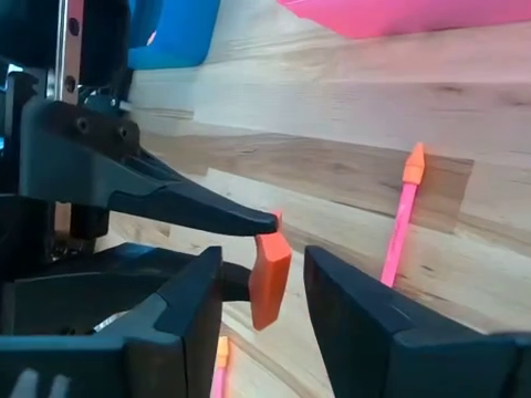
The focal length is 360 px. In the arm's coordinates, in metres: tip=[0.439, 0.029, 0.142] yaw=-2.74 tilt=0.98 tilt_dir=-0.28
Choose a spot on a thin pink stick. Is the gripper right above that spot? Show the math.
Thin pink stick: at (402, 219)
Where the gripper would land: (447, 265)
Gap right in the picture ≈ -0.021 m
Gap up in the picture ≈ 0.027 m
Picture right, in the arm's axes = (cos(yaw), sin(yaw)) = (cos(-2.74), sin(-2.74)) = (-0.920, -0.391)
Picture up, in the arm's axes = (-sin(yaw), cos(yaw)) = (0.391, -0.920)
Move = gap right · picture right + gap up · picture up = -0.021 · (-0.920, -0.391) + 0.027 · (0.391, -0.920) = (0.030, -0.017) m
Goal = tip + move = (0.439, 0.029) + (0.030, -0.017) = (0.469, 0.012) m
Length of the move = √(0.030² + (-0.017)²) = 0.034 m
Lined up (within 0.02 m)? 0.034 ≥ 0.02, so no
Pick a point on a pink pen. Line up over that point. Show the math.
Pink pen: at (415, 167)
Where the gripper would land: (447, 265)
Gap right in the picture ≈ -0.010 m
Gap up in the picture ≈ 0.059 m
Picture right, in the arm's axes = (cos(yaw), sin(yaw)) = (cos(-2.74), sin(-2.74)) = (-0.920, -0.391)
Picture up, in the arm's axes = (-sin(yaw), cos(yaw)) = (0.391, -0.920)
Move = gap right · picture right + gap up · picture up = -0.010 · (-0.920, -0.391) + 0.059 · (0.391, -0.920) = (0.032, -0.050) m
Goal = tip + move = (0.439, 0.029) + (0.032, -0.050) = (0.471, -0.021) m
Length of the move = √(0.032² + (-0.050)²) = 0.059 m
Already lined up (within 0.02 m)? 0.059 ≥ 0.02, so no
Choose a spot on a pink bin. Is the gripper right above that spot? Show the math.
Pink bin: at (361, 18)
Where the gripper would land: (447, 265)
Gap right in the picture ≈ -0.025 m
Gap up in the picture ≈ 0.157 m
Picture right, in the arm's axes = (cos(yaw), sin(yaw)) = (cos(-2.74), sin(-2.74)) = (-0.920, -0.391)
Picture up, in the arm's axes = (-sin(yaw), cos(yaw)) = (0.391, -0.920)
Move = gap right · picture right + gap up · picture up = -0.025 · (-0.920, -0.391) + 0.157 · (0.391, -0.920) = (0.084, -0.135) m
Goal = tip + move = (0.439, 0.029) + (0.084, -0.135) = (0.523, -0.106) m
Length of the move = √(0.084² + (-0.135)²) = 0.159 m
Lined up (within 0.02 m)? 0.159 ≥ 0.02, so no
